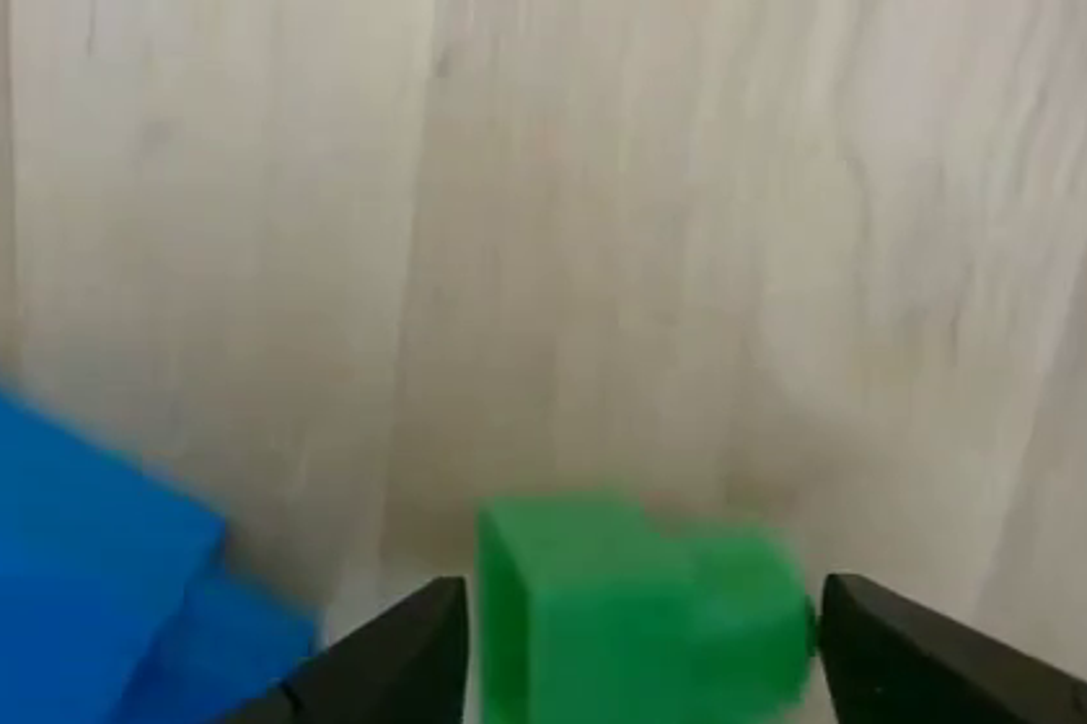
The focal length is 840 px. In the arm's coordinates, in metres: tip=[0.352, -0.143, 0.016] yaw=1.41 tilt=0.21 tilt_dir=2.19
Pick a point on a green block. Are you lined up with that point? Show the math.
Green block: pixel (619, 694)
Spot straight below the gripper: (640, 605)
Offset right in the image ≈ -0.007 m
Offset up in the image ≈ -0.002 m
Image right, in the arm's axes = (cos(yaw), sin(yaw)) = (cos(1.41), sin(1.41)) = (0.160, 0.987)
Image up, in the arm's axes = (-sin(yaw), cos(yaw)) = (-0.987, 0.160)
Move = offset right × image right + offset up × image up = -0.007 × (0.160, 0.987) + (-0.002) × (-0.987, 0.160) = (0.001, -0.007) m
Goal = tip + move = (0.352, -0.143) + (0.001, -0.007) = (0.353, -0.150) m
Length of the move = √(0.001² + (-0.007)²) = 0.007 m
Lined up (within 0.02 m)? 0.007 < 0.02, so yes
